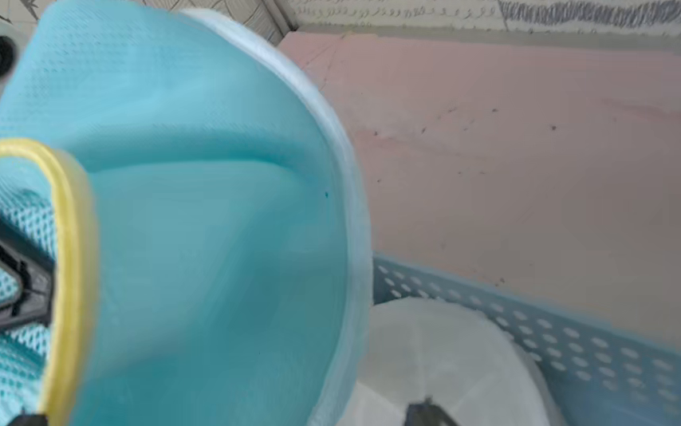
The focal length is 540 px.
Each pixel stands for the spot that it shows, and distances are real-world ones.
Question: What's the length of the vector from the point at (397, 166) to the point at (30, 382)?
Answer: 49.4cm

Question: What's the length of the vector from the point at (499, 136) to the point at (415, 287)?
Answer: 21.5cm

Question: What's the length of the vector from the point at (477, 329) to the point at (73, 282)?
Answer: 34.6cm

Question: Say the depth of the point at (477, 329).
Answer: 41.7cm

Question: What's the camera depth reading for the point at (88, 116)?
Answer: 17.8cm

Question: So how far away from us is the point at (499, 136) in this picture?
Answer: 59.3cm

Question: What is the distance between the camera and the point at (415, 287)?
Answer: 45.4cm

